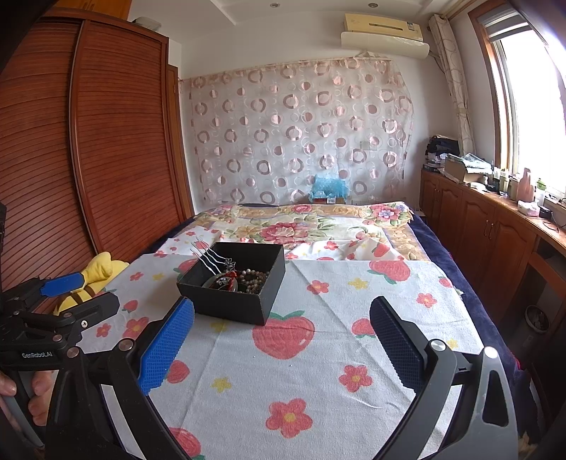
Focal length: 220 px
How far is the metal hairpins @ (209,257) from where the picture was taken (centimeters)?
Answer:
36cm
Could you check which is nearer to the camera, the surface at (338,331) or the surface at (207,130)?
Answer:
the surface at (338,331)
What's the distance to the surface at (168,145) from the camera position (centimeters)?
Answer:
120cm
